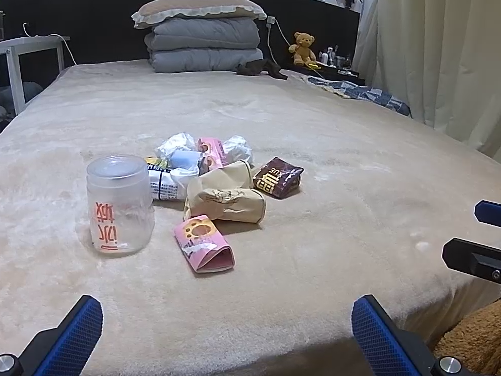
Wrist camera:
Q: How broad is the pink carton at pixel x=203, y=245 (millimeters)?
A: 38 mm
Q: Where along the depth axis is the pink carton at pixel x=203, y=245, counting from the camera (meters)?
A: 0.274 m
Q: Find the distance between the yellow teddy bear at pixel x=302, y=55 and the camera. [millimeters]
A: 2008 mm
